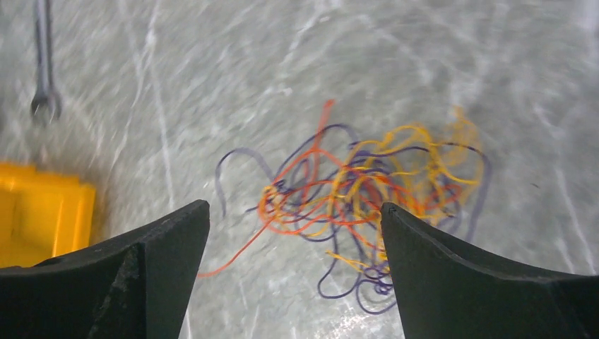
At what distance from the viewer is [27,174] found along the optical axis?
338mm

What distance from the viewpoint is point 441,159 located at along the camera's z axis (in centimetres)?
24.2

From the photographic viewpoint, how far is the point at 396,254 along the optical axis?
122 millimetres

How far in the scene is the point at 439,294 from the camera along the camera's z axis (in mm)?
83

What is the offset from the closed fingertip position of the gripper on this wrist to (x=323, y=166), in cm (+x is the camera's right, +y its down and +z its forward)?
(2.2, -2.0, 12.7)

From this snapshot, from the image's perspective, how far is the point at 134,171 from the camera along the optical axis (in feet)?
1.171

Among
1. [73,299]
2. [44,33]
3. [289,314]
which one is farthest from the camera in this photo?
[44,33]

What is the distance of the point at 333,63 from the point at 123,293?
0.241 m

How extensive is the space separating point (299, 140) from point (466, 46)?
15.5cm

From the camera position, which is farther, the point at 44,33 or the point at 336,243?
the point at 44,33

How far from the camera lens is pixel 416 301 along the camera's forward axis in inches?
3.96

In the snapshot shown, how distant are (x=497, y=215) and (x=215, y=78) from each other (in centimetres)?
28.3

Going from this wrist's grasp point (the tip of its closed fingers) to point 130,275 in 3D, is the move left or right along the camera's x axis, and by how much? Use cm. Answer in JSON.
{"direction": "left", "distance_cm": 4.2}

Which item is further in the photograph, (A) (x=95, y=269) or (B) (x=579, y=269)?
(B) (x=579, y=269)

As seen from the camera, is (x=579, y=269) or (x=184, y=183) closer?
(x=579, y=269)

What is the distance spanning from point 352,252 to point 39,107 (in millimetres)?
454

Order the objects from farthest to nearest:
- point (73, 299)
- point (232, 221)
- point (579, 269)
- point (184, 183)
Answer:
point (184, 183) > point (232, 221) > point (579, 269) > point (73, 299)

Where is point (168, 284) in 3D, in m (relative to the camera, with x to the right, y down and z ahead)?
(-0.047, 0.040, 0.105)

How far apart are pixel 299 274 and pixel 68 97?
0.377 m

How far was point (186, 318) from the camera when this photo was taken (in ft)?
1.093

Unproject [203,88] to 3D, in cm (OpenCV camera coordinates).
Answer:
(-10.6, -8.3, 32.1)

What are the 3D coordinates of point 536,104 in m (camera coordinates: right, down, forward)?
(0.168, -0.046, 0.219)

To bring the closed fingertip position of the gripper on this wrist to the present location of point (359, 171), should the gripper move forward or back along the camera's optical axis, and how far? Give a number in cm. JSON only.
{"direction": "forward", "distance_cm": 11.5}

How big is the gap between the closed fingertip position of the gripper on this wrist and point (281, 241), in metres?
0.153

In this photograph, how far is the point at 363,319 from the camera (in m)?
0.265

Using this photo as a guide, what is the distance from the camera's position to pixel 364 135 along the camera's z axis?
263 mm

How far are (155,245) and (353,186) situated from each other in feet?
0.632
